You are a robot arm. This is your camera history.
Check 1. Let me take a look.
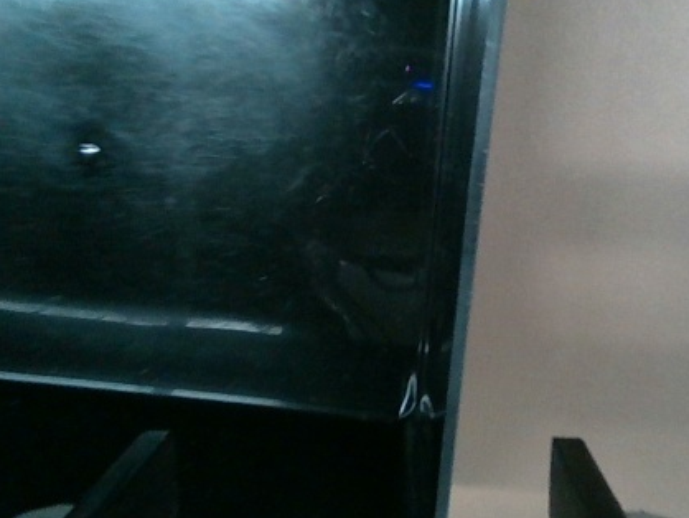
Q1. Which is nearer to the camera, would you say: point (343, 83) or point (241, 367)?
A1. point (343, 83)

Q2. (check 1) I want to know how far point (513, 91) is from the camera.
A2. 255mm

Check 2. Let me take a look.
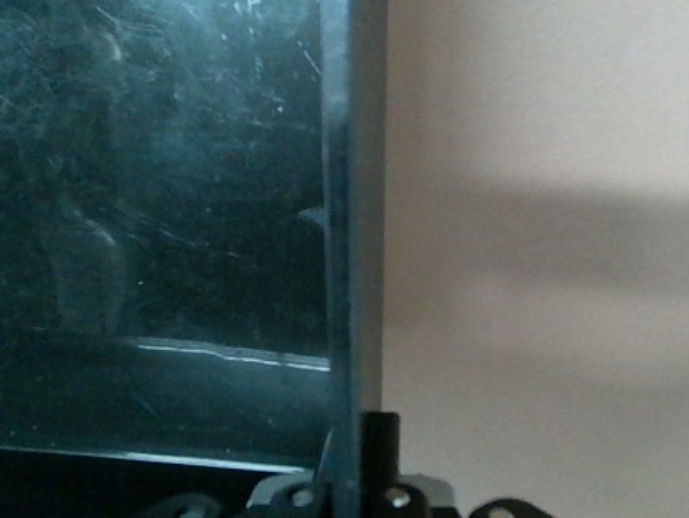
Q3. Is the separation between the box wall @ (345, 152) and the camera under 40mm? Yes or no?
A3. no

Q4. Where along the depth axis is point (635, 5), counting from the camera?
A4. 186mm

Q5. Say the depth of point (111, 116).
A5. 194mm

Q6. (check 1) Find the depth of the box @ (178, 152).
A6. 280mm

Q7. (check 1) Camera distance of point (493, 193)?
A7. 268mm

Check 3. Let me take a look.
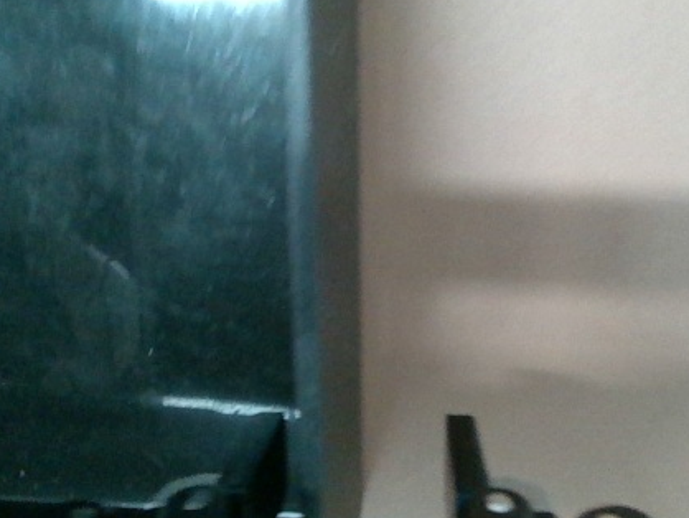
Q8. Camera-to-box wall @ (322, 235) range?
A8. 134mm

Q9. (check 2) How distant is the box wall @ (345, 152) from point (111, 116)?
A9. 124mm

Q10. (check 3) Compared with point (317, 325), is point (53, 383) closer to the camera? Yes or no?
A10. no

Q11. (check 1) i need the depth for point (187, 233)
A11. 291mm

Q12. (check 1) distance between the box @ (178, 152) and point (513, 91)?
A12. 144mm

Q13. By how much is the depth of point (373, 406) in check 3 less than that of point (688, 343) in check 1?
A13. 51mm

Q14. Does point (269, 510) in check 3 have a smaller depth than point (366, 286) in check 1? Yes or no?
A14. yes

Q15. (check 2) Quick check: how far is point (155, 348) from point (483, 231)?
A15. 115mm

